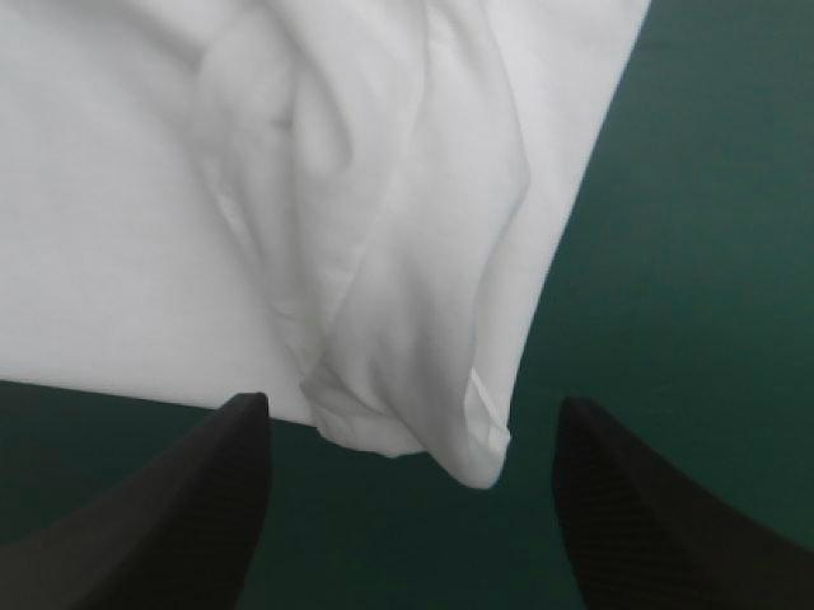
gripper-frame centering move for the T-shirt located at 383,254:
left by 0.7cm; up by 2.6cm
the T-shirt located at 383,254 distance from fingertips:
4.5cm
